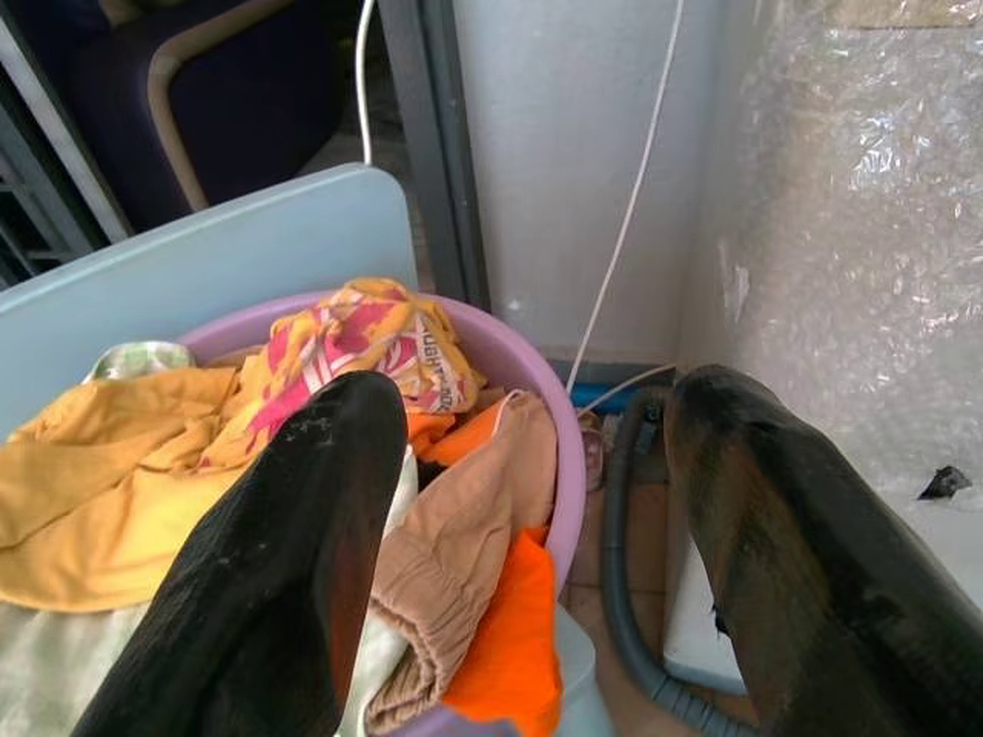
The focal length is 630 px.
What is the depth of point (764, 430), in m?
0.078
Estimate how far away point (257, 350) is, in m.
0.456
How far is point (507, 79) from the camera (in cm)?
85.6
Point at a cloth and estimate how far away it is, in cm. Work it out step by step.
Position in the image: (441, 561)
Endpoints: (395, 529), (495, 589)
Apparent size = √((495 − 395)² + (589 − 529)²) = 117 px
Physical size ≈ 5.2 cm
Depth = focal length × physical size / apparent size = 630 × 5.2 / 117 = 28.0 cm
